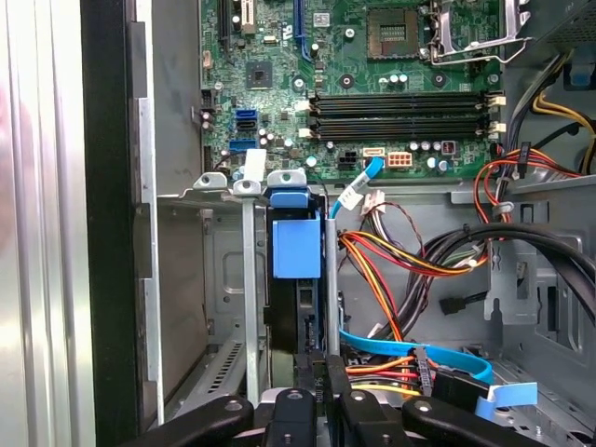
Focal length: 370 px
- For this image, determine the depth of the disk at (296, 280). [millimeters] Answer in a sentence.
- From where the picture was taken, the disk at (296, 280) is about 170 mm away.
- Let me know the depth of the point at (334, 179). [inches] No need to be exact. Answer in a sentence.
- The distance from the camera to the point at (334, 179) is 12 in.
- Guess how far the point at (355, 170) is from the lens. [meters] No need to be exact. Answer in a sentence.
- The point at (355, 170) has a depth from the camera of 0.30 m.
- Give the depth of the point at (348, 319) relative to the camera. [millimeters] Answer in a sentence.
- The distance between the lens and the point at (348, 319) is 320 mm.
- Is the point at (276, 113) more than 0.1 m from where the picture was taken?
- Yep
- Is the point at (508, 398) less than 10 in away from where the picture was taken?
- Yep
